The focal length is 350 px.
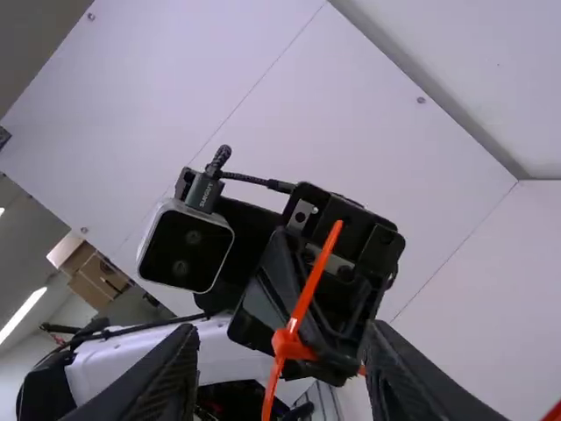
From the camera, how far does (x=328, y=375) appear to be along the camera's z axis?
11.8cm

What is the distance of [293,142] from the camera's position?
0.775m

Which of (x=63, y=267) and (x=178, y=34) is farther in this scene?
(x=63, y=267)

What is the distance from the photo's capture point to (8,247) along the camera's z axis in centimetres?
301.8

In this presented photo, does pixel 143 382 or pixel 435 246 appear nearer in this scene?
pixel 143 382

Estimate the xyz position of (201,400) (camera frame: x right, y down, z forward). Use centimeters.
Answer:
(-41.8, 96.3, 176.9)

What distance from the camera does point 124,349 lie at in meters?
0.287

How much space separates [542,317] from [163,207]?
0.585 m

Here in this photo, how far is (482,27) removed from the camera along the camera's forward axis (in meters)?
0.555

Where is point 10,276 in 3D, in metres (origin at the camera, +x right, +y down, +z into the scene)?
(-2.649, 0.605, 3.317)

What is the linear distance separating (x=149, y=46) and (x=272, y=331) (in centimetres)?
75.7

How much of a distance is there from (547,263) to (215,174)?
2.061ft

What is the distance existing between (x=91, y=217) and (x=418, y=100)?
0.790 m

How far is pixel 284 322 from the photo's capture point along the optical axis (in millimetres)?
146

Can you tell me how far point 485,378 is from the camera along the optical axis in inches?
20.26

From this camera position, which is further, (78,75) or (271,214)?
(78,75)

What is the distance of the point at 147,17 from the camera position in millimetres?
739
